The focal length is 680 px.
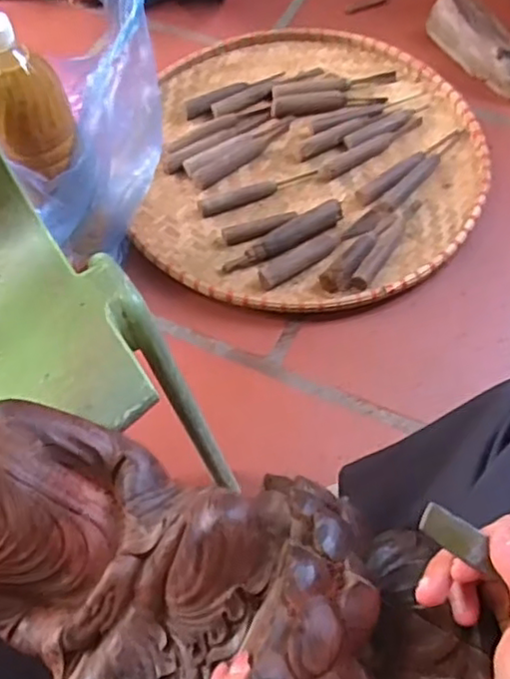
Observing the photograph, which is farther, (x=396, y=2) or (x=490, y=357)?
(x=396, y=2)

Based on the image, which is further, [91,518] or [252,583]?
[91,518]

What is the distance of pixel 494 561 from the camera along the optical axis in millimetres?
319

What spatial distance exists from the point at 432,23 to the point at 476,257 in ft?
1.288

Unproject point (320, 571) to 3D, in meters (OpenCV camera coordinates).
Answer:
(0.033, 0.116, 0.333)

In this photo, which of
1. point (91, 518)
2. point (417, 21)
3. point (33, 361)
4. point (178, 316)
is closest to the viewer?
point (91, 518)

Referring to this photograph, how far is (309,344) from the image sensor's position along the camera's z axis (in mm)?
804

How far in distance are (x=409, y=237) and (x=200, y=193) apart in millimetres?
278

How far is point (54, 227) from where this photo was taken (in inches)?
29.48

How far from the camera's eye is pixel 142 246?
2.739ft

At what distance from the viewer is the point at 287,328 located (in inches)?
31.50

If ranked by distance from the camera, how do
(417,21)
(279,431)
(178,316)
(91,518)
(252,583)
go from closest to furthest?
1. (252,583)
2. (91,518)
3. (279,431)
4. (178,316)
5. (417,21)

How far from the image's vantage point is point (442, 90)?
954 mm

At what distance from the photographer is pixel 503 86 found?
95.8 cm

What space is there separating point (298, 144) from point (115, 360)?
1.779 ft

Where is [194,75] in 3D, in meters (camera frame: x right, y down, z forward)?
(-0.090, -0.388, 1.009)

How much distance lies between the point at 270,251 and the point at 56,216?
0.832 ft

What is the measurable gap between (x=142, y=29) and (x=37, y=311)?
1.140ft

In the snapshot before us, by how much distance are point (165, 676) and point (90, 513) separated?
0.101 metres

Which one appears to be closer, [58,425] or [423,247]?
[58,425]

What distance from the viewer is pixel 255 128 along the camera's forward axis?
94.7cm

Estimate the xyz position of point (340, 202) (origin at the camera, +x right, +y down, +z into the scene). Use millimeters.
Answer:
(109, -174, 877)

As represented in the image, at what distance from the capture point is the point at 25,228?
569 millimetres
